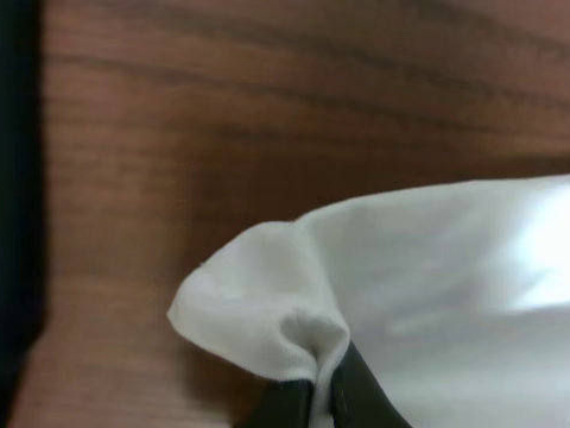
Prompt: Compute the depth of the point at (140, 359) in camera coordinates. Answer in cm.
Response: Somewhere near 11.2 centimeters.

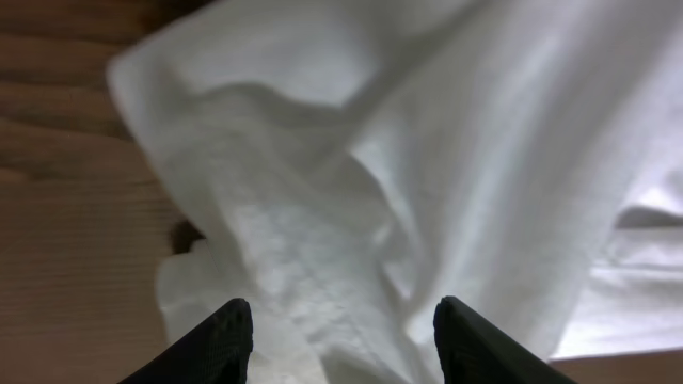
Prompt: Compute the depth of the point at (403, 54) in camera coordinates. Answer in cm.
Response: Somewhere near 10.6 centimeters.

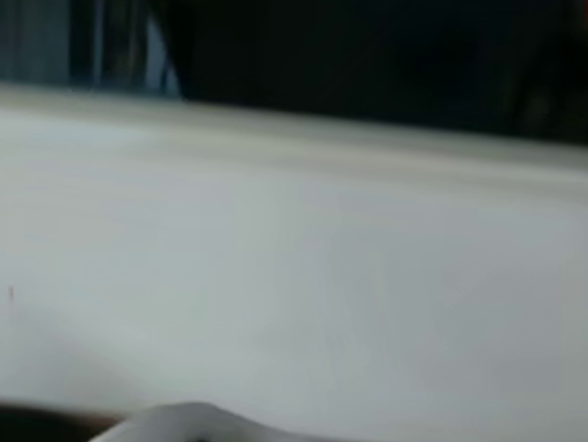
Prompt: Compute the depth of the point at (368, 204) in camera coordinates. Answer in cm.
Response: Somewhere near 68.9 centimeters.

